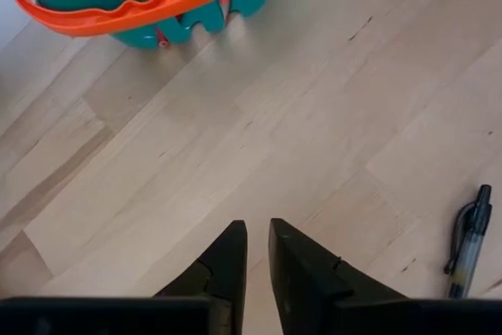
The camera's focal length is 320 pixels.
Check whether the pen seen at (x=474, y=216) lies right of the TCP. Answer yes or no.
Yes.

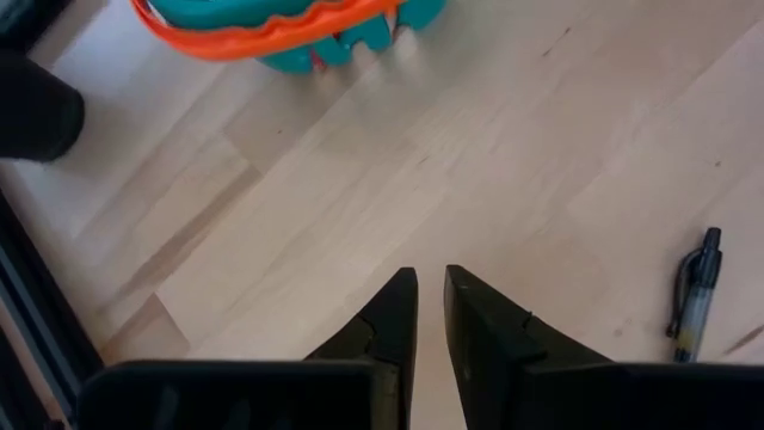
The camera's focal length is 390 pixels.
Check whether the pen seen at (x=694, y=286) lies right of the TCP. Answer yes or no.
Yes.

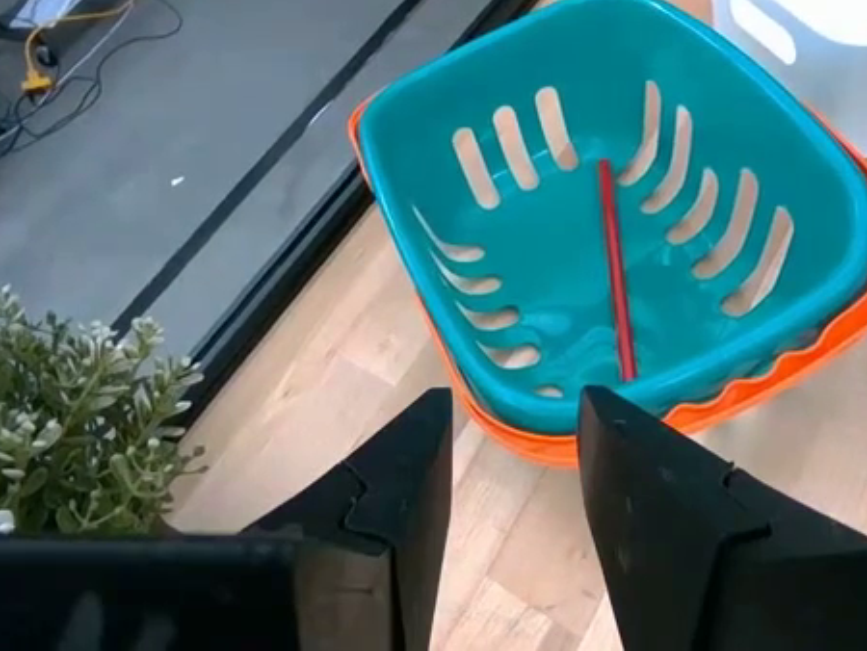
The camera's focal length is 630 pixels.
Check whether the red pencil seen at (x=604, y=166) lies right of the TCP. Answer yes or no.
Yes.

